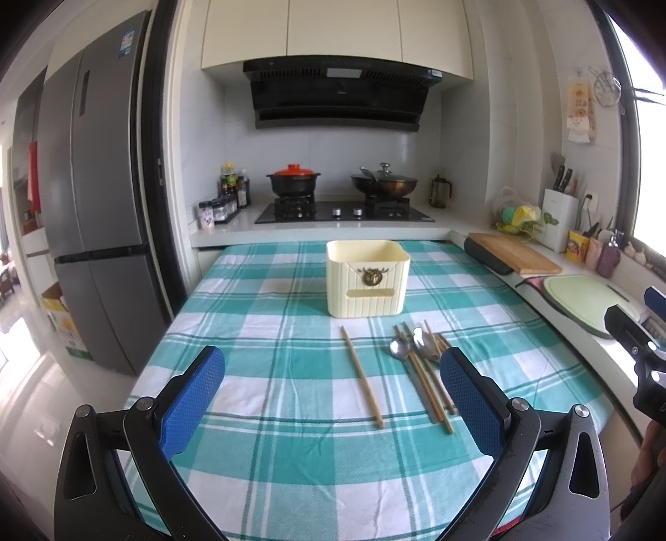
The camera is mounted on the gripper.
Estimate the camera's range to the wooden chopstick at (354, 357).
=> The camera is 418 millimeters from the wooden chopstick at (354, 357).
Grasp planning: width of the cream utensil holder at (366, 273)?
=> About 159 millimeters.
